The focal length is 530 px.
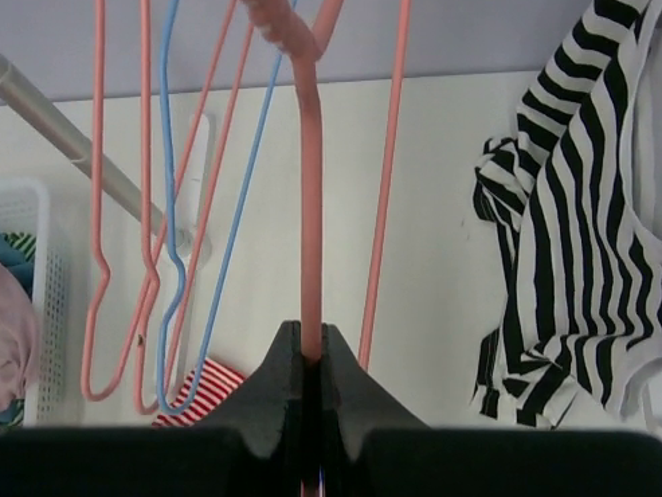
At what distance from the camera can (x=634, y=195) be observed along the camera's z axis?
14.09 inches

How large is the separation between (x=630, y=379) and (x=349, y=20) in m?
0.463

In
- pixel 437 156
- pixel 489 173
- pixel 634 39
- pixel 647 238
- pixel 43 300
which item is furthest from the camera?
pixel 437 156

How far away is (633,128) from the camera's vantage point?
0.372m

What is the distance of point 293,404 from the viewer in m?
0.087

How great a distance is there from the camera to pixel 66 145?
392mm

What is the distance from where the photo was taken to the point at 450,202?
62.9cm

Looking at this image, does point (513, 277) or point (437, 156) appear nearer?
point (513, 277)

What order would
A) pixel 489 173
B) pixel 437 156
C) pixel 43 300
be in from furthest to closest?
pixel 437 156 > pixel 489 173 > pixel 43 300

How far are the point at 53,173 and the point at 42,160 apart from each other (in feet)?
0.103

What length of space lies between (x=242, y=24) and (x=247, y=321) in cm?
34.4

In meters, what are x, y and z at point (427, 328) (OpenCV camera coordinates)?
(0.107, 0.089, 0.583)

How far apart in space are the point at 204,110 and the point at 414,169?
11.79 inches

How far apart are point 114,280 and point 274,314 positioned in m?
0.215

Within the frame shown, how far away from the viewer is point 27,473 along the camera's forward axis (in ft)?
0.102

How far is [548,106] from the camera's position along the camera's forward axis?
545 mm

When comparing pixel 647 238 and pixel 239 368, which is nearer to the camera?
pixel 647 238

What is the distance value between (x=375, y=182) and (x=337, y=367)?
557 mm

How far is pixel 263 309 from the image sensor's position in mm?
615

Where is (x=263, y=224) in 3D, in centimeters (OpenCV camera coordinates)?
(-8.3, -2.9, 65.2)

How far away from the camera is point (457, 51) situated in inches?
25.45

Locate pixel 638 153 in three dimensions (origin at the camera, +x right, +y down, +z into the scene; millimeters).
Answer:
(209, -64, 361)

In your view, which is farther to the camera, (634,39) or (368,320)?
(368,320)
